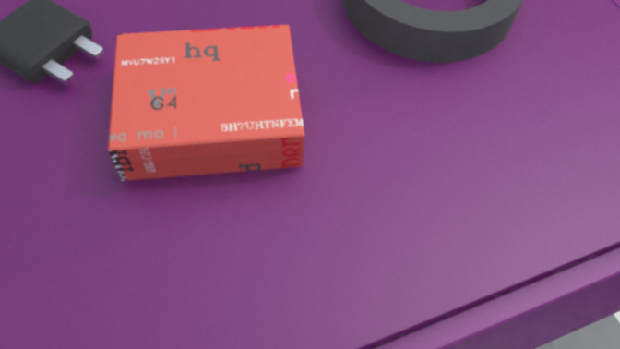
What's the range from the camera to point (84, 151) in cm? 30.0
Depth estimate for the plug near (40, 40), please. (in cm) 31.7
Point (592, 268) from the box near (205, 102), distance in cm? 20.0
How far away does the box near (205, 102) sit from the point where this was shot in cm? 28.4
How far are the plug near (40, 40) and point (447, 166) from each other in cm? 22.4
